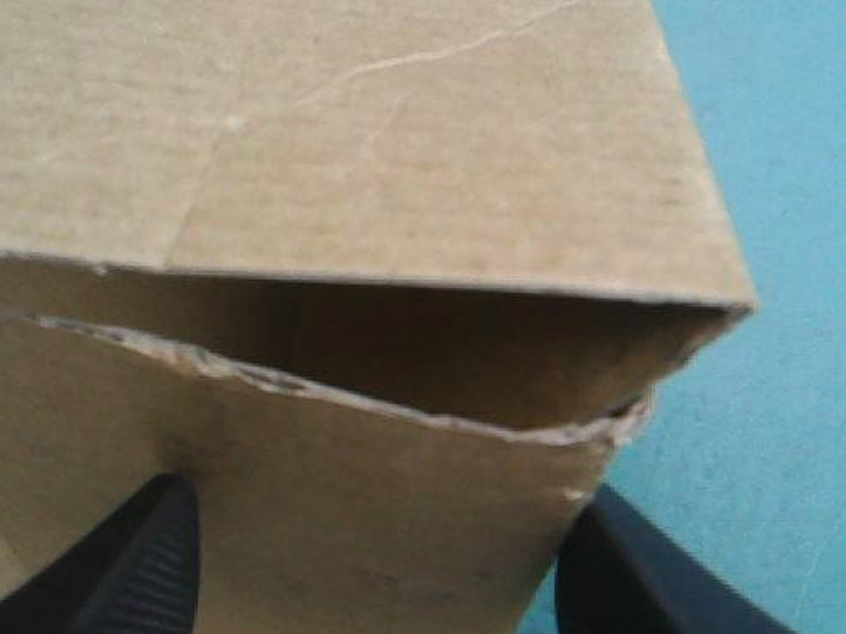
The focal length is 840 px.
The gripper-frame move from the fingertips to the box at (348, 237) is 0cm to the left, 5cm up and 2cm back.
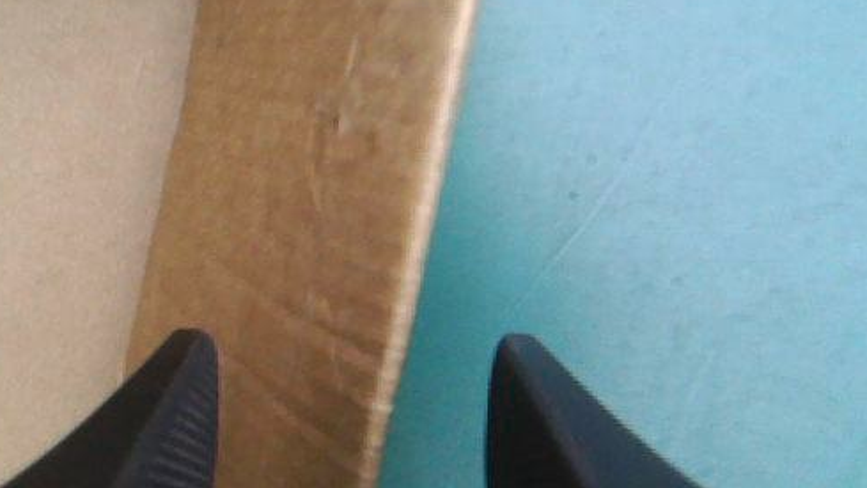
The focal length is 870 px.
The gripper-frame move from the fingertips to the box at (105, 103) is 6cm to the left, 1cm up and 11cm forward.
